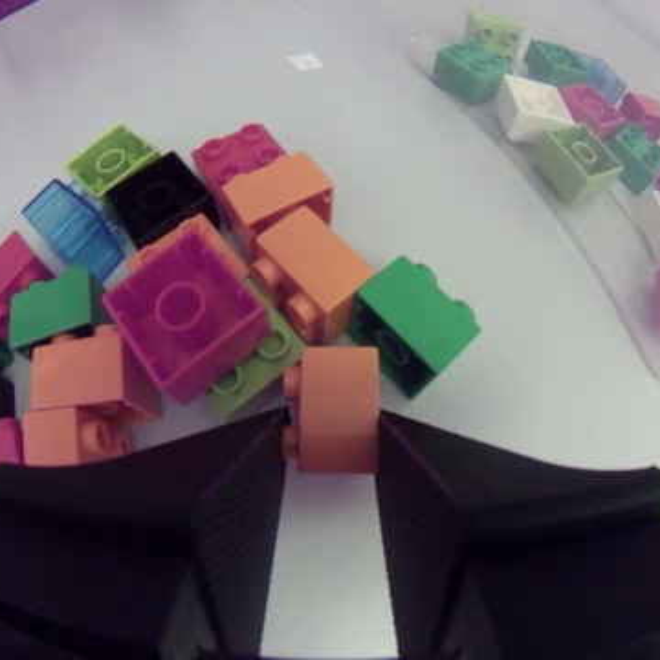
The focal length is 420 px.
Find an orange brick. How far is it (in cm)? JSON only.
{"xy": [336, 396], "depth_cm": 10.0}
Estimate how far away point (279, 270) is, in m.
0.117
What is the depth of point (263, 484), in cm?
7.4
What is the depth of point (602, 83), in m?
0.109
